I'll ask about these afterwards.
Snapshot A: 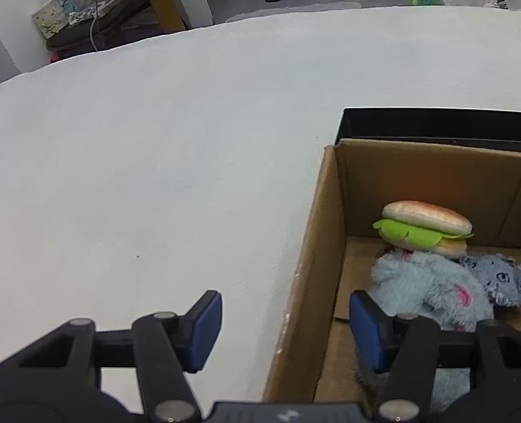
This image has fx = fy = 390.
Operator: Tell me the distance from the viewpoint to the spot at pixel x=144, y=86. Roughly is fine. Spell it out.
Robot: Five hundred eighty-nine millimetres.
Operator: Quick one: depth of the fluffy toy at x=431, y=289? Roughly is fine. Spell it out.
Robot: One hundred eighty-two millimetres.
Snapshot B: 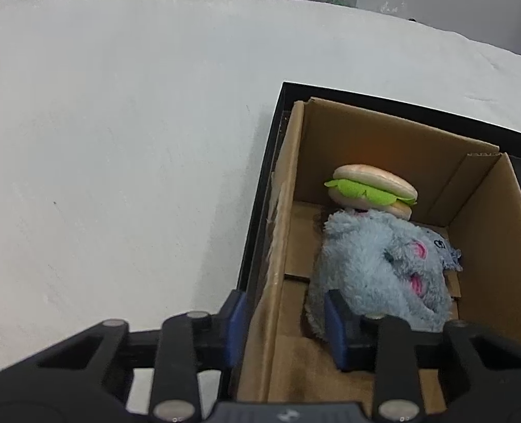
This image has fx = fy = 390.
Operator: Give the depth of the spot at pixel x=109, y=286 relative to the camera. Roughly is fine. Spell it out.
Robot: Two hundred fifty-eight millimetres.
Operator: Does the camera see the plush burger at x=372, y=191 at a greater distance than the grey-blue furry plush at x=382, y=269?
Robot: Yes.
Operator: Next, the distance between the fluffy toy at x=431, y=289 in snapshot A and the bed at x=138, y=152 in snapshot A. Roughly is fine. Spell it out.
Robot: Three hundred ninety-six millimetres.
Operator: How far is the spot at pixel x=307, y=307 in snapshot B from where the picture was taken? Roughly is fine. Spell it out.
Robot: Two hundred thirty-nine millimetres.
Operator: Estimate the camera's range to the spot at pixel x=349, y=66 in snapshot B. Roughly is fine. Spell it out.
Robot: Four hundred seventy millimetres.
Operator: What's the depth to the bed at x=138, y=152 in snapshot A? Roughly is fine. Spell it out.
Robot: Four hundred seventy millimetres.
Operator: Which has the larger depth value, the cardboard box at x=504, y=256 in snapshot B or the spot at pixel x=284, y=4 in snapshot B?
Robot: The spot at pixel x=284, y=4 in snapshot B.
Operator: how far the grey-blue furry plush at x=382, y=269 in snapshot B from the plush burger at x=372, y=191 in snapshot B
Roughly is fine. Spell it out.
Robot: Fifty-six millimetres.
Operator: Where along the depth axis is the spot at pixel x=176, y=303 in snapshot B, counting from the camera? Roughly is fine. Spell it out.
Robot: Two hundred fifty-five millimetres.
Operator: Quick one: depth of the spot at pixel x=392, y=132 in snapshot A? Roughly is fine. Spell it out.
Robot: Three hundred fifty millimetres.
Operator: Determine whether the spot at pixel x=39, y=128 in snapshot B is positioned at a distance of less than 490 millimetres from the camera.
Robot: Yes.
